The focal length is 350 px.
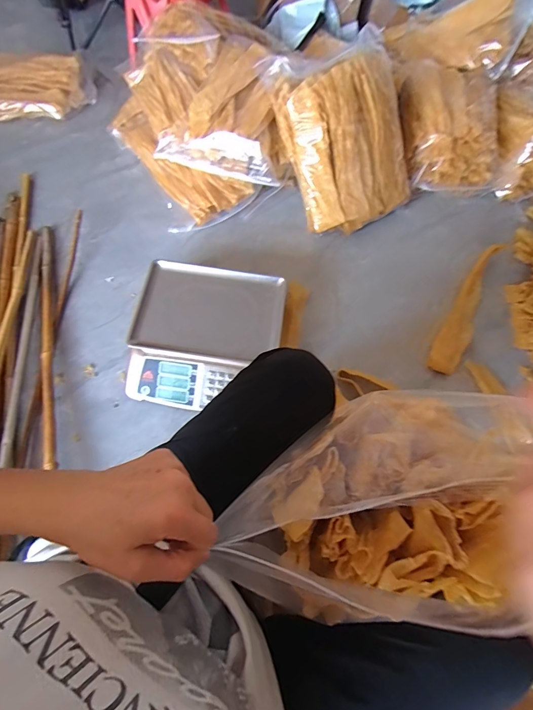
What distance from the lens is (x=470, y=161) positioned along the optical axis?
1041 mm

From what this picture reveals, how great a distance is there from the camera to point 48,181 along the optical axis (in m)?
1.113

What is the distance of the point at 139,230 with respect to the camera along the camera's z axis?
3.385 feet

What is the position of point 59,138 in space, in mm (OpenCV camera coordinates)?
(-682, -713, 1168)

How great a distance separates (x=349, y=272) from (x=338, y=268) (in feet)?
0.116

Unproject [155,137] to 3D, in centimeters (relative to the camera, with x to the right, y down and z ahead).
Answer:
(-31.5, -61.5, 100.5)

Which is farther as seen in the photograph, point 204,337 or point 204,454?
point 204,337

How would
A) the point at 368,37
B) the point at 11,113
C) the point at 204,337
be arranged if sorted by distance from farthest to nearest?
the point at 11,113, the point at 368,37, the point at 204,337

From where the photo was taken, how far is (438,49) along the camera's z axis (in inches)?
44.65

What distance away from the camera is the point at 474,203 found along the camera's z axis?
1160 mm

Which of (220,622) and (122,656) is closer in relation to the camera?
(122,656)

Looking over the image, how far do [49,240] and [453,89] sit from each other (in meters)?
1.229

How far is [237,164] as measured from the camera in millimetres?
975

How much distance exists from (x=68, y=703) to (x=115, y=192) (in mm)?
1200

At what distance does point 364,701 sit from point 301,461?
0.234m

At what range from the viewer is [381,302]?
3.242ft

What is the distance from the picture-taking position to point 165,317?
81.5 centimetres

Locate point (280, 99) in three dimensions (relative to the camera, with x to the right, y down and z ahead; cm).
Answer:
(3.7, -66.3, 91.8)

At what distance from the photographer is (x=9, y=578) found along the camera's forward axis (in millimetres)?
225

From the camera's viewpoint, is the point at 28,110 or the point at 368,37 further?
the point at 28,110

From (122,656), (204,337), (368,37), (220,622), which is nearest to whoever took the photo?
(122,656)

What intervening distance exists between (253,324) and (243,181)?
0.462 m

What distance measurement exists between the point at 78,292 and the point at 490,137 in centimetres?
121.8
